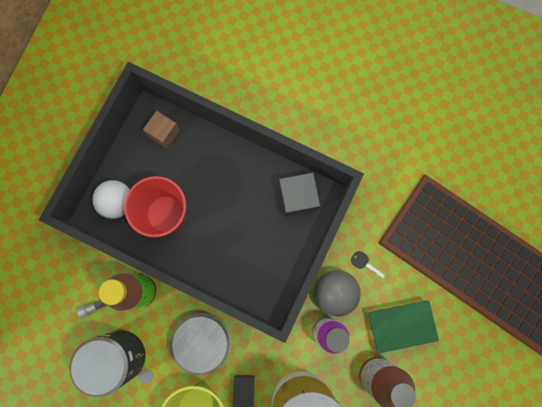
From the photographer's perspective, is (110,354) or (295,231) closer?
(110,354)

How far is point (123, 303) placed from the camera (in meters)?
0.65

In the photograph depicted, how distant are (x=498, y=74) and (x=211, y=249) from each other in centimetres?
54.2

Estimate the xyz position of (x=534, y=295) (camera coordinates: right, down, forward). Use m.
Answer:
(0.392, 0.137, 0.765)

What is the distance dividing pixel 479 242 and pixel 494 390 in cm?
21.8

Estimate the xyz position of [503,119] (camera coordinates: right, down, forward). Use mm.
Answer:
(374, -135, 826)

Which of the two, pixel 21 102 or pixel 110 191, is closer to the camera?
pixel 110 191

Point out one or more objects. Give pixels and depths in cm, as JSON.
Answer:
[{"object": "cube", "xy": [161, 129], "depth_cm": 77.4}, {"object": "coin", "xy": [146, 376], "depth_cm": 75.2}, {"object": "can", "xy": [106, 363], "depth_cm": 65.0}]

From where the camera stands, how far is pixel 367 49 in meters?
0.84

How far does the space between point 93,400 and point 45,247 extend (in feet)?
0.78

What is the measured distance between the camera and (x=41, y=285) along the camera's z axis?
77.2 cm

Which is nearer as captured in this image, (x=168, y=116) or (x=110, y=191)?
(x=110, y=191)

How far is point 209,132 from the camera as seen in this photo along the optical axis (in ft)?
2.66

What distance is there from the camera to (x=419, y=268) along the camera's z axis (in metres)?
0.77

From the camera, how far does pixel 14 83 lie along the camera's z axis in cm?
82.2

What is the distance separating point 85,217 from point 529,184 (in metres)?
0.69

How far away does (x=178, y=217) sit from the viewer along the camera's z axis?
0.79 m

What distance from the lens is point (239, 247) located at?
2.570 ft
